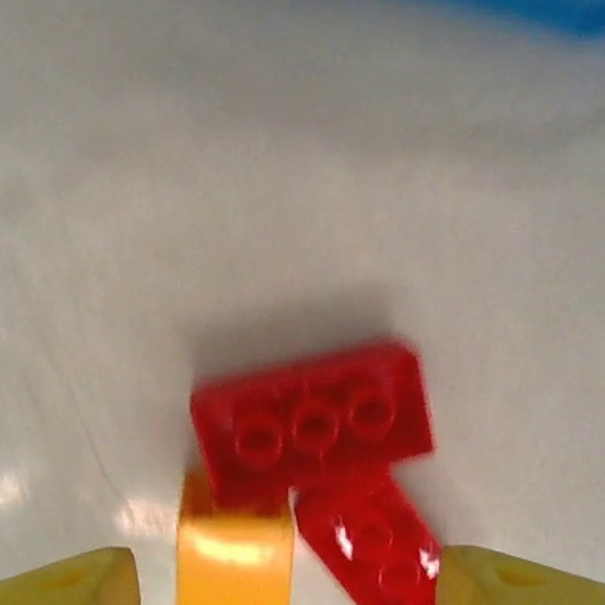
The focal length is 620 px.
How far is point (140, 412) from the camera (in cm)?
19.0
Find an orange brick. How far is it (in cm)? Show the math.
Position in the image: (235, 577)
Edges: (176, 555), (292, 555)
Apparent size = 292 − 176 = 116 px
Real size ≈ 3.1 cm
Depth = focal length × real size / apparent size = 620 × 3.1 / 116 = 16.6 cm
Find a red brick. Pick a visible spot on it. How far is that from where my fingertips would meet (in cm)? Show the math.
Where the fingertips would meet: pixel (286, 579), depth ≈ 9.3 cm
Red brick: pixel (314, 422), depth ≈ 17.5 cm
Ahead = object depth − fingertip depth = 17.5 − 9.3 = 8.2 cm
Right of the fingertips ≈ 0.9 cm
Down from the fingertips ≈ -1.3 cm
Straight-line distance = √(ahead² + right² + down²) = √(8.2² + 0.9² + (-1.3)²) = 8.4 cm
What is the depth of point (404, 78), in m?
0.17
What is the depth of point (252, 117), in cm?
17.2
